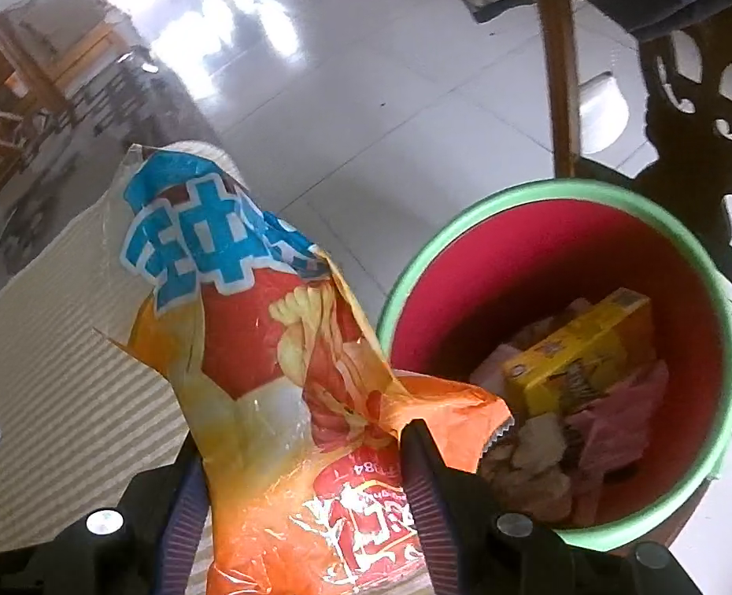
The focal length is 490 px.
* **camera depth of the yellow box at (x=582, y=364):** 331 mm
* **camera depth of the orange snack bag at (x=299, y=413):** 98 mm
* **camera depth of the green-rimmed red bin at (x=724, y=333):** 243 mm
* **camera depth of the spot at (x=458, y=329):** 403 mm
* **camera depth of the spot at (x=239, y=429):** 96 mm
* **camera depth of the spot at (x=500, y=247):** 369 mm
